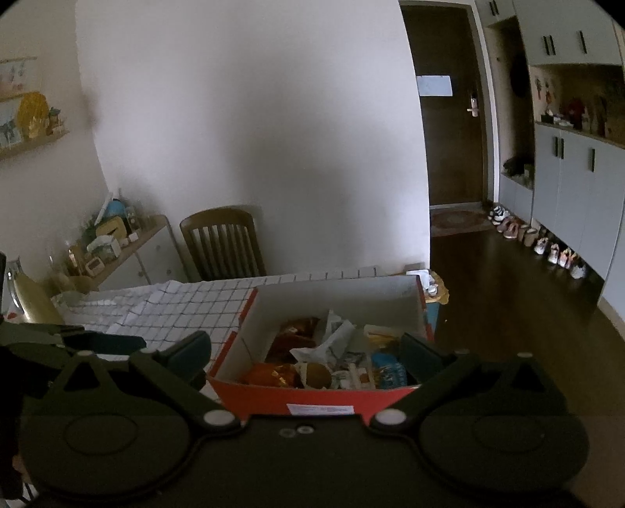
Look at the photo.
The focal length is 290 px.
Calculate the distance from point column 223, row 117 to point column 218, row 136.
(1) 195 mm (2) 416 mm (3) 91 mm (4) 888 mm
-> (3)
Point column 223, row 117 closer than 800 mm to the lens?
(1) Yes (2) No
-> (2)
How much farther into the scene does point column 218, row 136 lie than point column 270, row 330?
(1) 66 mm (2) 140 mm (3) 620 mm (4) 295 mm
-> (3)
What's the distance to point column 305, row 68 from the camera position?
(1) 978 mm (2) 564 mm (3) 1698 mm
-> (1)
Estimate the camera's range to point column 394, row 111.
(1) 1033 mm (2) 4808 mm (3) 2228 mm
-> (1)
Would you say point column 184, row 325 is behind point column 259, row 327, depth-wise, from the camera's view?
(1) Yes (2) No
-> (1)
